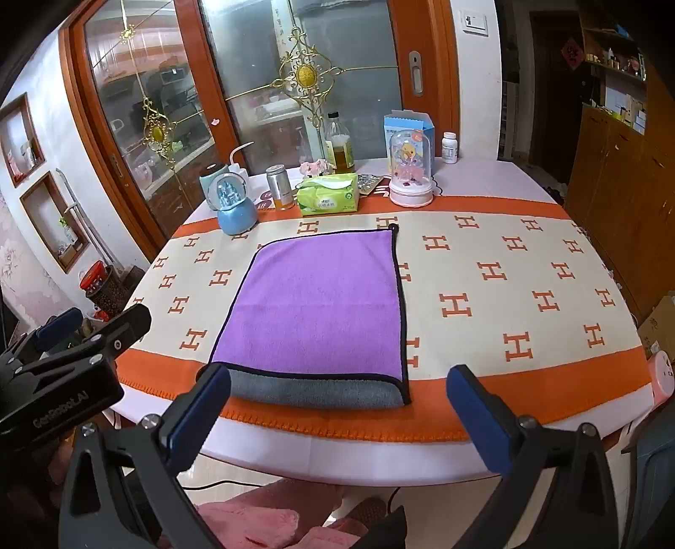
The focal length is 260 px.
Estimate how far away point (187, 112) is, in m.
0.725
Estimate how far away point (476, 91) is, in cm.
55.8
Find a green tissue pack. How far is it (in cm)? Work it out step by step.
Pixel: (322, 193)
Edges: (296, 197), (359, 192)
Size in pixels = √((359 − 296)² + (197 − 192)²) = 63 px
Real size ≈ 14.2 cm
Distance from the camera = focal length × real size / size in pixels = 260 × 14.2 / 63 = 58.6 cm
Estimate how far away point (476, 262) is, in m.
0.415
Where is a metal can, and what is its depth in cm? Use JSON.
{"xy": [277, 176], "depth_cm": 57.7}
